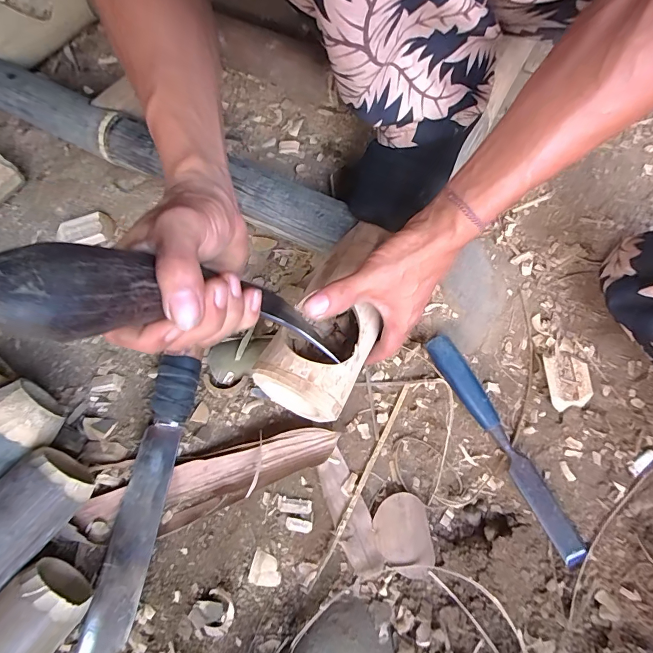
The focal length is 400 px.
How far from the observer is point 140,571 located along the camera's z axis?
1.097 ft

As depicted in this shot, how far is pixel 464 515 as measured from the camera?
371 mm

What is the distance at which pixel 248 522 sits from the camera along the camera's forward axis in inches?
13.84

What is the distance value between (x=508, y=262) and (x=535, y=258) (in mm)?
33

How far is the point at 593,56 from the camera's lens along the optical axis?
0.23 meters

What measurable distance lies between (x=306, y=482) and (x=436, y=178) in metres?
0.31

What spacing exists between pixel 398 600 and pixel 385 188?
35.6 centimetres

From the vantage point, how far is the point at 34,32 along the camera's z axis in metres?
0.58

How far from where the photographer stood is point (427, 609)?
320mm

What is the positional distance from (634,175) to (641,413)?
1.085 feet

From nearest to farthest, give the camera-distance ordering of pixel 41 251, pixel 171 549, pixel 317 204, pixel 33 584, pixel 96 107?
pixel 41 251
pixel 33 584
pixel 171 549
pixel 317 204
pixel 96 107

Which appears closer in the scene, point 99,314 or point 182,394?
point 99,314

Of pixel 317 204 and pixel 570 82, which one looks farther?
pixel 317 204

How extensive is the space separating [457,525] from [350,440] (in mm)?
123

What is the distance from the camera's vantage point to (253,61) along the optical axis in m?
0.54

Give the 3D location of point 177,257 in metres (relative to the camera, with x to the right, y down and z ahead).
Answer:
(-0.074, -0.035, 0.199)

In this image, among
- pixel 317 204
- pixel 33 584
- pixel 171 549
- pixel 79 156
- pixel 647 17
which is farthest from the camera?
pixel 79 156

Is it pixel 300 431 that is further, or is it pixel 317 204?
pixel 317 204

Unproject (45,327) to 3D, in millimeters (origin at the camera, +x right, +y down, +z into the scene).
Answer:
(-110, 0, 157)

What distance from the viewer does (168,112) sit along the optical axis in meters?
0.26

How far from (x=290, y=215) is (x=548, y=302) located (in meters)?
0.30

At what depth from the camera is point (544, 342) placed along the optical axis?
1.381 feet

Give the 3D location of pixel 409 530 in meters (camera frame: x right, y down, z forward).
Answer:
(0.072, 0.177, 0.346)
